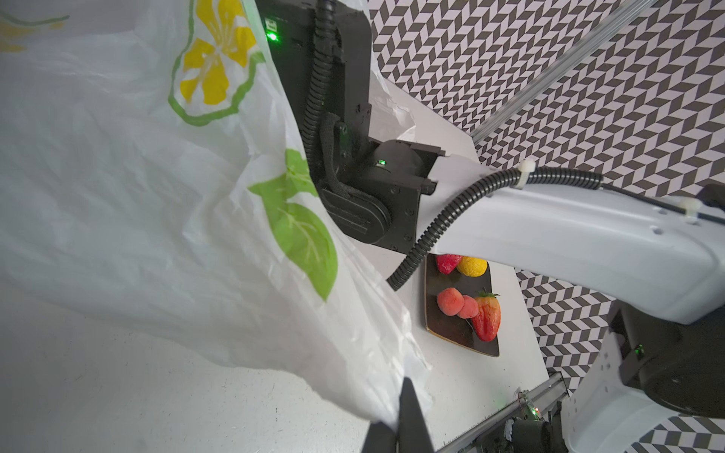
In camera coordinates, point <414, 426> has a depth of 6.7 centimetres.
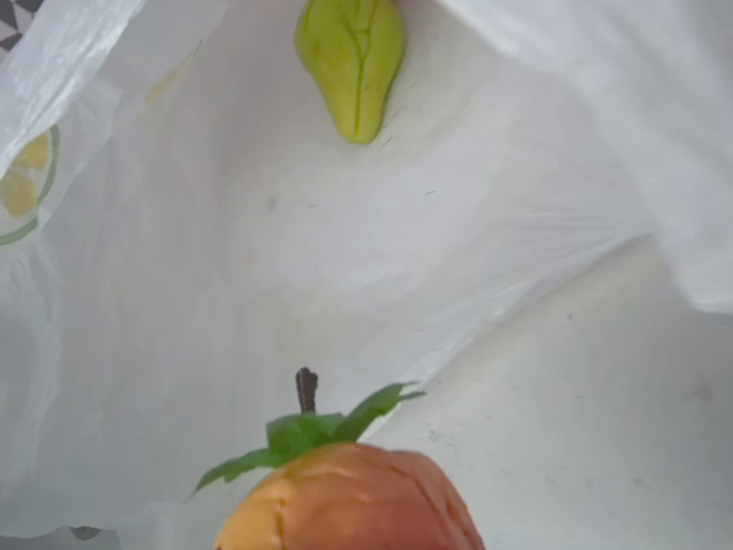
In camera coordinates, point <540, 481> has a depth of 22.9 centimetres.
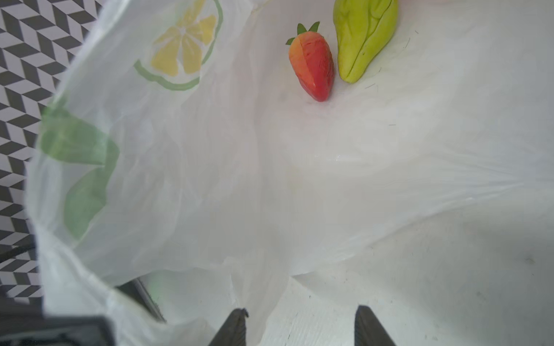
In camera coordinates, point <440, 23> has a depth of 24.2 centimetres.
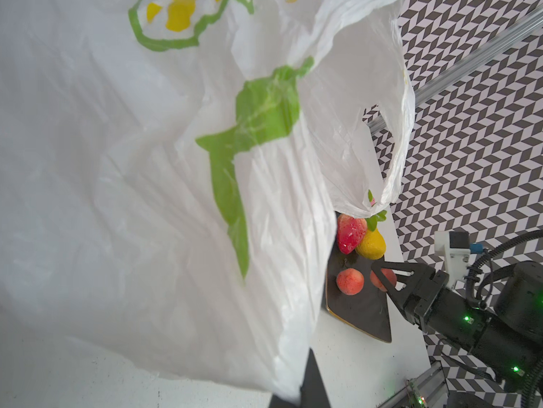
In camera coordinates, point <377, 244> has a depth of 44.6 centimetres.
